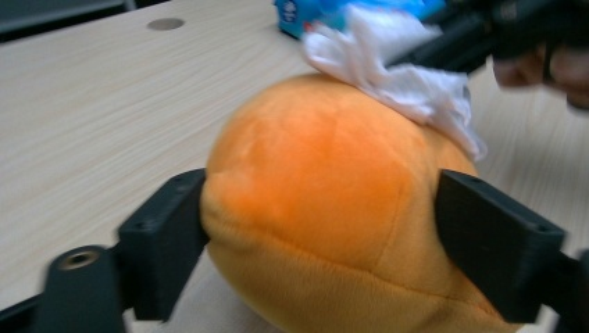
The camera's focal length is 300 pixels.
Where along the depth axis is the plush toy @ column 327, row 193, counting from the camera?
About 8.1 centimeters

Depth check: which is nearer the camera, the wipe @ column 392, row 85 or the surface at column 31, row 178?
The wipe @ column 392, row 85

For this image, determine the depth of the surface at column 523, row 106.
About 28.8 centimeters

I'd like the distance from the camera to the surface at column 581, row 204.
About 20.3 centimeters

how far away is the plush toy @ column 327, row 193 from the wipe @ column 392, row 85
About 5.6 centimeters

Determine whether the surface at column 414, row 224 is positioned at a distance of less than 6 centimeters from the camera.
No

Judge whether the surface at column 506, row 289 lies more than 10 centimeters away from the camera.
No

